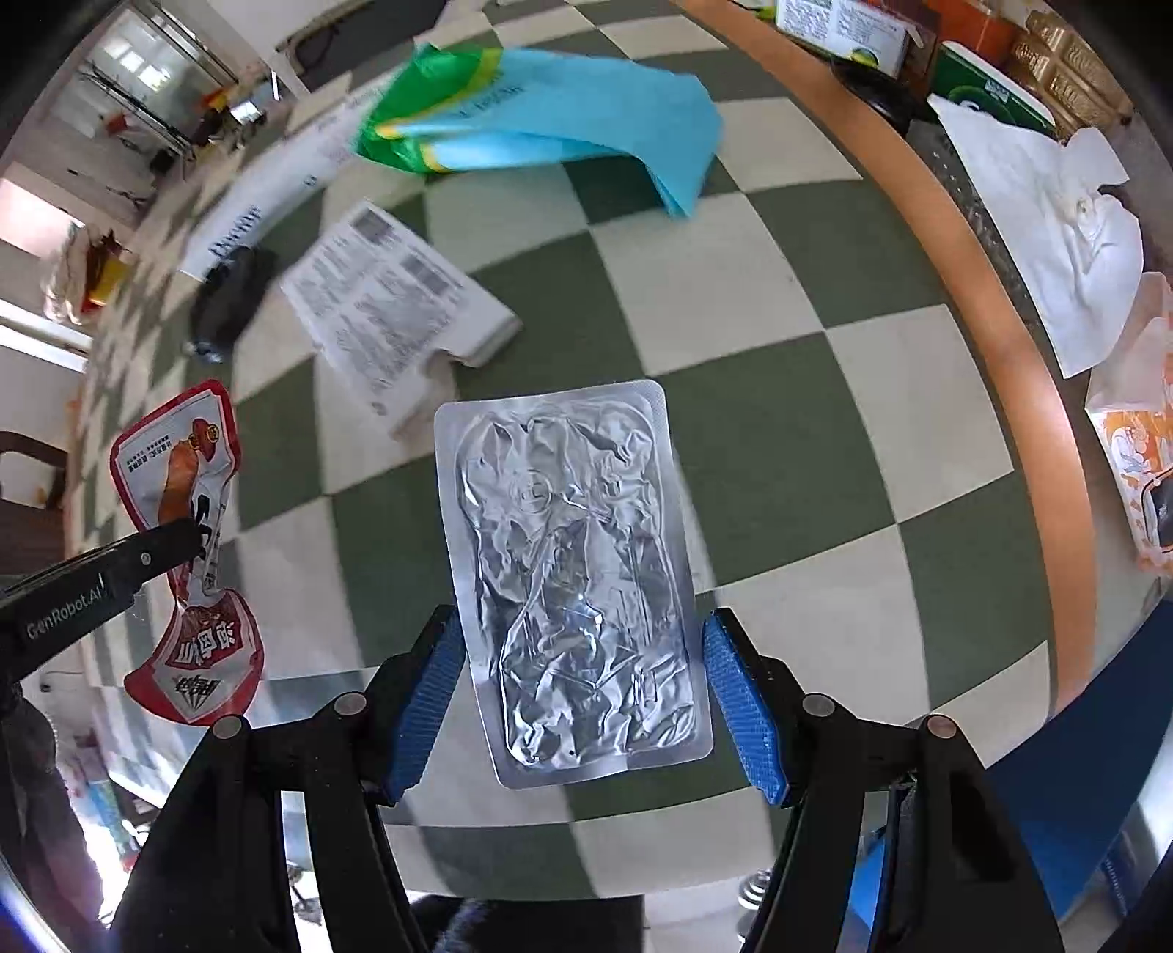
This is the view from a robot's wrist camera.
Q: Check whether the width of the crumpled silver foil pouch located at (576, 580) is under 4 centimeters. Yes or no?
A: no
Q: What distance is there between the checkered cloth located at (807, 411) and the crumpled silver foil pouch located at (576, 580) in centimeters? Number only.
A: 9.9
Q: Quick one: depth of the checkered cloth located at (807, 411) in centimeters? Number only.
A: 14.2
Q: The crumpled silver foil pouch located at (576, 580) — depth in centimeters? Number only.
A: 11.3
